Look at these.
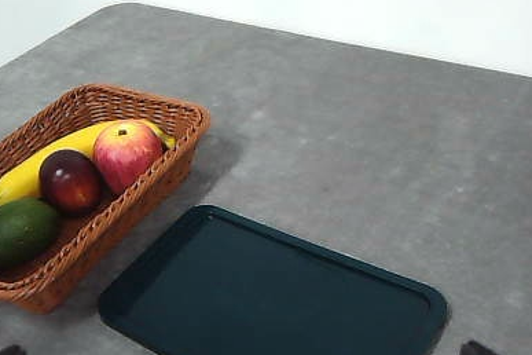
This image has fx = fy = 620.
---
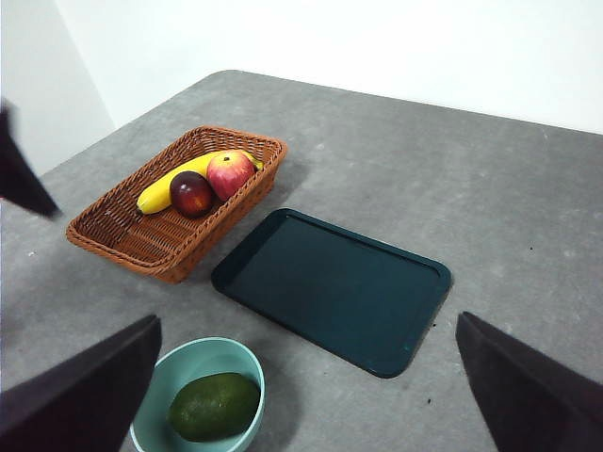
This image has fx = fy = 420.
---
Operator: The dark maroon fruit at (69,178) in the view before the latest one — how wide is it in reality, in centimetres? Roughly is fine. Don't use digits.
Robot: six centimetres
